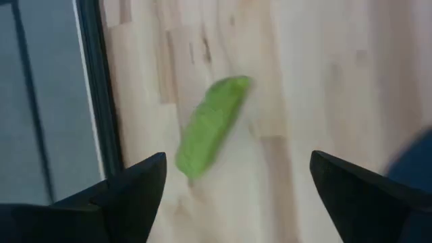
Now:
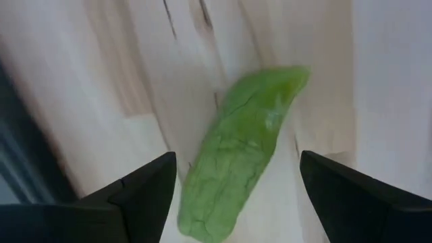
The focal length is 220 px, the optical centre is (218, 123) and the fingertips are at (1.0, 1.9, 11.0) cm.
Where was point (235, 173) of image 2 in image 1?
[207, 125]
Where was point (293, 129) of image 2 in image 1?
[250, 120]
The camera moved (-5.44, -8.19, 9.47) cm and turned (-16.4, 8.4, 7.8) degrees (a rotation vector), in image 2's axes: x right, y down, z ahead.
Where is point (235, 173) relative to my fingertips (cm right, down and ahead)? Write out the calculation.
Same point in image 1: (207, 125)
Lens distortion: small
Corrected for the turn = (207, 125) rotated by (16.4, -8.4, -7.8) degrees = (169, 64)
Parallax in y = 64 − 173 = -109 px
Pixels from centre = 64 − 123 = -59 px
Depth = (focal length × move down − pixels from centre × move ahead) ÷ parallax = (220 × (-8.19) − (-59) × 9.47) ÷ (-109) = (-1801.8 − (-558.73)) ÷ (-109) = -1243.07 ÷ (-109) = 11.4 cm
Right of the camera = (x − centre x) × depth ÷ focal length = (235 − 218) × 11.4 ÷ 220 = 0.9 cm
Down from the camera = (y − centre y) × depth ÷ focal length = (173 − 123) × 11.4 ÷ 220 = 2.6 cm
Offset = (right, down, depth) − fingertips = (0.9, 2.6, 11.4) − (1.0, 1.9, 11.0) = (-0.1, 0.7, 0.4) cm
Between the fingers? yes
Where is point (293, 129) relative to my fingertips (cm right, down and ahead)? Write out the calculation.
Same point in image 1: (250, 120)
Lens distortion: small
Corrected for the turn = (250, 120) rotated by (16.4, -8.4, -7.8) degrees = (213, 53)
Parallax in x = 213 − 293 = -80 px
Pixels from centre = 213 − 218 = -5 px
Depth = (focal length × move right − pixels from centre × move ahead) ÷ parallax = (220 × (-5.44) − (-5) × 9.47) ÷ (-80) = (-1196.8 − (-47.35)) ÷ (-80) = -1149.45 ÷ (-80) = 14.4 cm
Right of the camera = (x − centre x) × depth ÷ focal length = (293 − 218) × 14.4 ÷ 220 = 4.9 cm
Down from the camera = (y − centre y) × depth ÷ focal length = (129 − 123) × 14.4 ÷ 220 = 0.4 cm
Offset = (right, down, depth) − fingertips = (4.9, 0.4, 14.4) − (1.0, 1.9, 11.0) = (3.9, -1.5, 3.4) cm
Between the fingers? no
